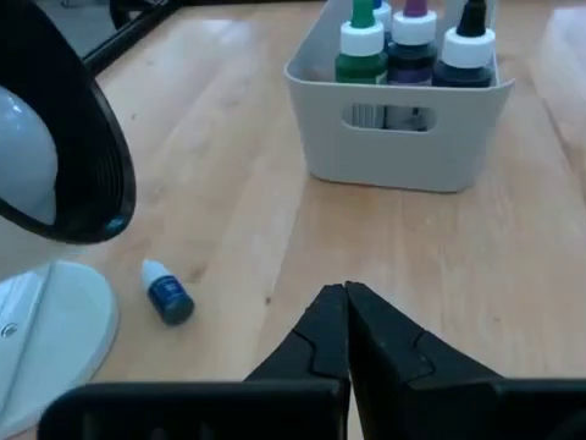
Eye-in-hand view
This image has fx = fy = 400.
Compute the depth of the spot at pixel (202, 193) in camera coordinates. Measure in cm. 30.5 centimeters
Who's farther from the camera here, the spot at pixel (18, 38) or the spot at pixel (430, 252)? The spot at pixel (430, 252)
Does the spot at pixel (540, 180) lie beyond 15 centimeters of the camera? Yes
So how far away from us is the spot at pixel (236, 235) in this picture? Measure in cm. 26.8 centimeters
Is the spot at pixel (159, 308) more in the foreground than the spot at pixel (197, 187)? Yes
